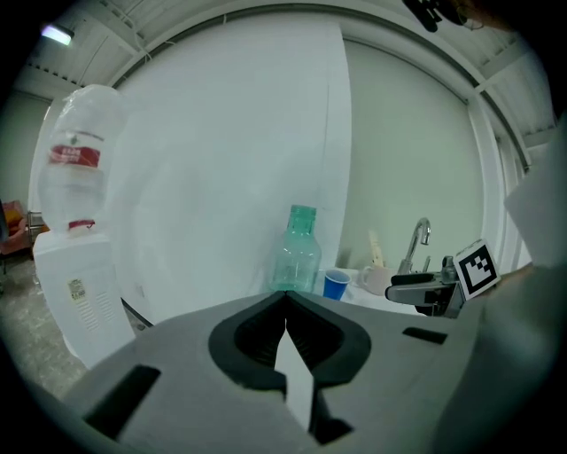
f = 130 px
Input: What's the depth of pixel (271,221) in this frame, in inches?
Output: The camera is 17.7 inches from pixel (271,221).
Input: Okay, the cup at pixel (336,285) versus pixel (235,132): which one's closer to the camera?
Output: Going with the cup at pixel (336,285).
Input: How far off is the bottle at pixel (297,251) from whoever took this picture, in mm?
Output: Approximately 306 millimetres.
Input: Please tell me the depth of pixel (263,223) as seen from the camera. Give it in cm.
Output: It's about 45.2 centimetres away.
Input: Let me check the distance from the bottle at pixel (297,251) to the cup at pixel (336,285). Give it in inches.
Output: Straight line: 5.6 inches.
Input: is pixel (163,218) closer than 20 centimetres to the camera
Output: Nope
